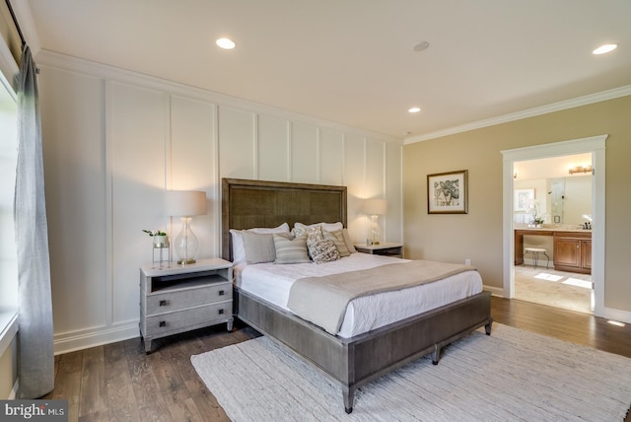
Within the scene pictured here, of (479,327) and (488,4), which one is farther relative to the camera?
(479,327)

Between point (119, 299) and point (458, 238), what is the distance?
5.00 metres

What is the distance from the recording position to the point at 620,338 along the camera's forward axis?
304 cm

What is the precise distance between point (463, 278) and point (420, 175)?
314 centimetres

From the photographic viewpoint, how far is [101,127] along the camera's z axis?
9.73ft

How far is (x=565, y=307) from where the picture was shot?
4.04 metres

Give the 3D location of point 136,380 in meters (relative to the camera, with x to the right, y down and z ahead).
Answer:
(-1.40, 1.32, 2.31)

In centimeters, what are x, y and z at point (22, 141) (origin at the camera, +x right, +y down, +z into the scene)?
(-203, -48, 204)

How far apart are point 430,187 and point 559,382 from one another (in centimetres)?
373

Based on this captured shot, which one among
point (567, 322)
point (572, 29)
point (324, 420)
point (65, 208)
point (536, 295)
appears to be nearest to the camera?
point (324, 420)

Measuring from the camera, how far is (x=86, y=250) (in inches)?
113

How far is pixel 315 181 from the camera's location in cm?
467

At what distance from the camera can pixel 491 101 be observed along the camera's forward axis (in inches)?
152

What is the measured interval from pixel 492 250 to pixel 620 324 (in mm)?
1623

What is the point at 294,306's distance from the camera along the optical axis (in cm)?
242

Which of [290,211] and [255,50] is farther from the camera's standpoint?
[290,211]

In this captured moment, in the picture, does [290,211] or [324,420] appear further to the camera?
[290,211]

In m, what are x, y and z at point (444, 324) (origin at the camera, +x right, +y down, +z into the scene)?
(1.13, 1.00, 2.60)

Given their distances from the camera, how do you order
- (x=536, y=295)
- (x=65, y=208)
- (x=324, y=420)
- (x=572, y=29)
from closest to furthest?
1. (x=324, y=420)
2. (x=572, y=29)
3. (x=65, y=208)
4. (x=536, y=295)

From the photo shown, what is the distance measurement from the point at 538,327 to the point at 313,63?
12.4 ft

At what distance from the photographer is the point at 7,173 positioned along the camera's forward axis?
220 cm

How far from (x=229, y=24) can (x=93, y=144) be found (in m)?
1.84

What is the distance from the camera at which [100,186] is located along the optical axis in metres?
2.95
